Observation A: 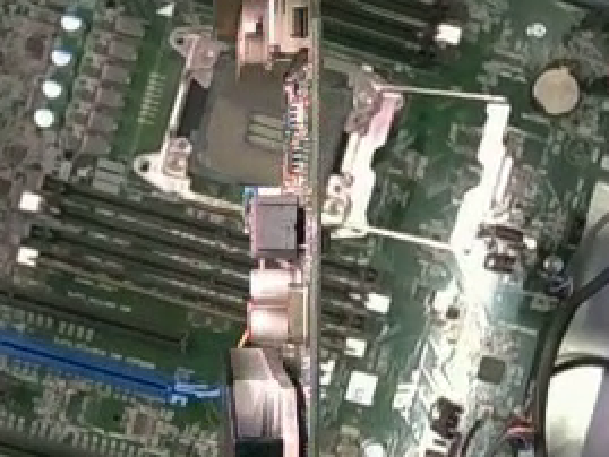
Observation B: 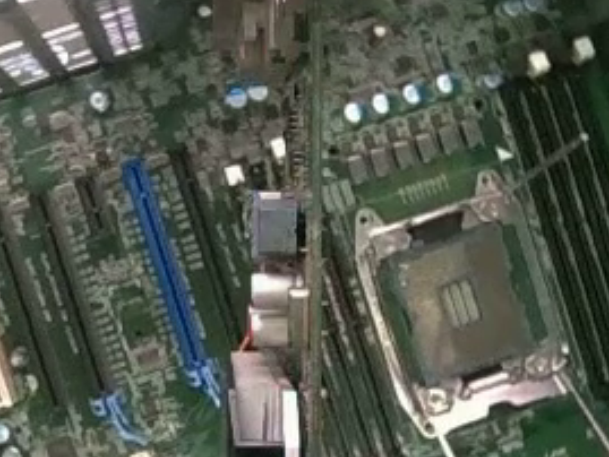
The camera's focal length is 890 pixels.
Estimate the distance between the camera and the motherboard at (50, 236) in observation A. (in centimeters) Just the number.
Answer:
36.3
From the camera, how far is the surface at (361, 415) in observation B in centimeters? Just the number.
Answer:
38.4
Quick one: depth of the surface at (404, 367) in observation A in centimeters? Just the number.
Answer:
38.8
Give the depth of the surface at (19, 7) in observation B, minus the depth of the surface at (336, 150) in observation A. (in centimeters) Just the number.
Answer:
-11.2
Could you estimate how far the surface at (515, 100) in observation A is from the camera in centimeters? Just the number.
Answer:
39.6
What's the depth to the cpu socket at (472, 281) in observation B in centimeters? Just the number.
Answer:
39.1
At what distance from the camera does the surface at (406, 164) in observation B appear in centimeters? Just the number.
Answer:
38.7
